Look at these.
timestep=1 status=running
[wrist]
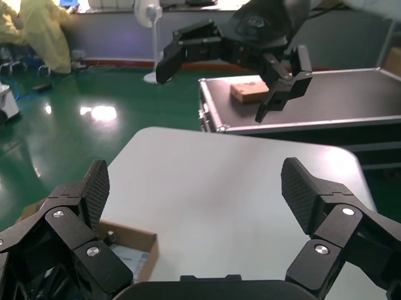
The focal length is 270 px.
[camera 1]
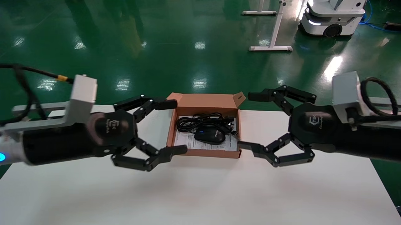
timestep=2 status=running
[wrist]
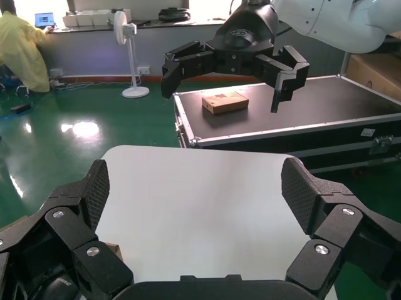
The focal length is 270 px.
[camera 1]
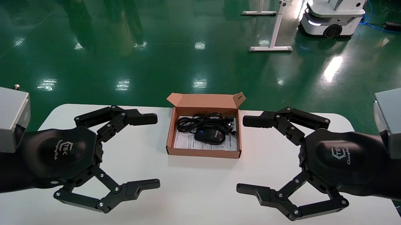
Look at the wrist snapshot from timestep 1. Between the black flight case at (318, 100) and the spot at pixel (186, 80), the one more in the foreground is the black flight case at (318, 100).
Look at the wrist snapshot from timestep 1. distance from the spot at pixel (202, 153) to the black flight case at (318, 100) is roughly 1.0 meters
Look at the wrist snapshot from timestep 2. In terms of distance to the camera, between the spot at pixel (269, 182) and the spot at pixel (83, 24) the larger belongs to the spot at pixel (83, 24).
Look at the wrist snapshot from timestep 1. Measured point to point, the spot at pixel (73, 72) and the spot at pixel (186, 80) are 1.4 meters apart.
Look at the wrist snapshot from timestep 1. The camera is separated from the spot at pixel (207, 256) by 0.5 meters.
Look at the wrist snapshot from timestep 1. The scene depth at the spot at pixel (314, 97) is 1.5 meters.
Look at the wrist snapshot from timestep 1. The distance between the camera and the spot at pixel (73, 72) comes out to 3.2 meters.
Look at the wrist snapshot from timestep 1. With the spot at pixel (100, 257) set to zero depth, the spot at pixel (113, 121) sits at 2.2 meters.
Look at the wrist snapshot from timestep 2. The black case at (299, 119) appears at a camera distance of 1.5 meters.
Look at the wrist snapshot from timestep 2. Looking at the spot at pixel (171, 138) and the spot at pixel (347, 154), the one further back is the spot at pixel (171, 138).
